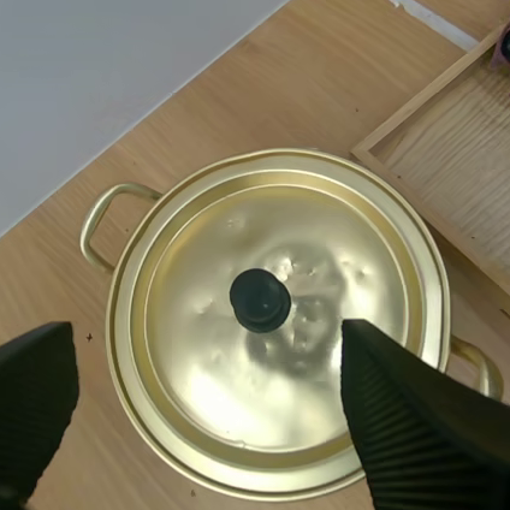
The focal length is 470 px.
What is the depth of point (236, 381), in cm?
22.5
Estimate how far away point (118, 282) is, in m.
0.257
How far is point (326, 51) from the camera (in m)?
0.370
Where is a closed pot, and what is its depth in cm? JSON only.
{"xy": [345, 241], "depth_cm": 23.6}
